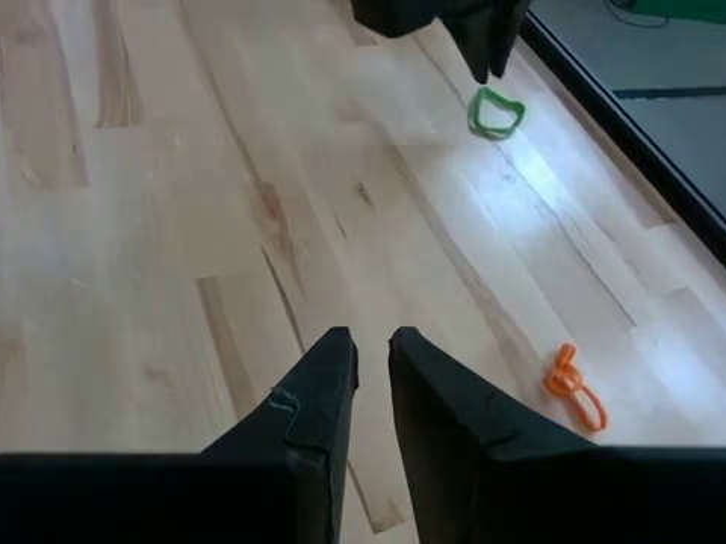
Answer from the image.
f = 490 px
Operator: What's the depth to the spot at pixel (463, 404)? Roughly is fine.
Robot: 0.07 m
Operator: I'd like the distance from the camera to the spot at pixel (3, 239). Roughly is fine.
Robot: 0.25 m
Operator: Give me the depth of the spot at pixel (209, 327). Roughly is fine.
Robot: 0.26 m
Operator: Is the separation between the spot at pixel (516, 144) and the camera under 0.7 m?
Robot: yes
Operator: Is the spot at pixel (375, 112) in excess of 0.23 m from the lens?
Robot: yes
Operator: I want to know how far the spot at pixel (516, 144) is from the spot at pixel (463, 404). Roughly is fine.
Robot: 0.40 m
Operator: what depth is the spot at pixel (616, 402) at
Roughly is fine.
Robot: 0.31 m
